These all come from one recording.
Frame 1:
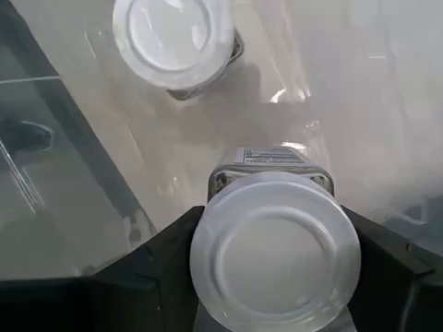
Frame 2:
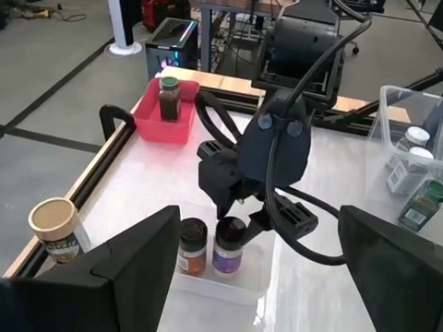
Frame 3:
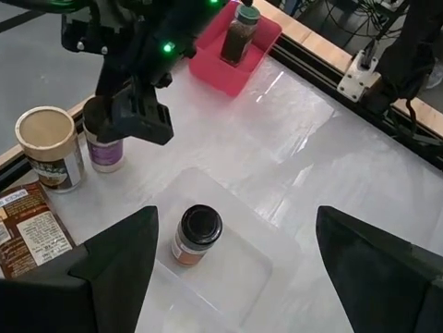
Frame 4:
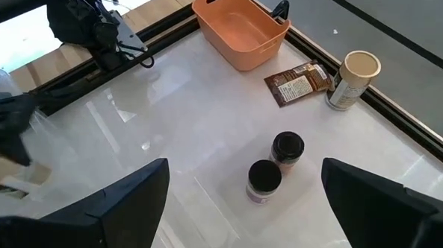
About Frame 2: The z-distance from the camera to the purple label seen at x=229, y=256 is 0.431 meters.
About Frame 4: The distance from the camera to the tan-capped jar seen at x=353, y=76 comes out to 0.399 meters.
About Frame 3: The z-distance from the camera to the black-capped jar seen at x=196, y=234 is 0.304 meters.
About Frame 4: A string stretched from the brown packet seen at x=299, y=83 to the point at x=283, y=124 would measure 0.099 meters.
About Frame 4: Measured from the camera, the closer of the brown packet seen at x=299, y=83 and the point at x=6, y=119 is the point at x=6, y=119.
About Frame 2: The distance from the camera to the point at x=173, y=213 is 0.098 meters.
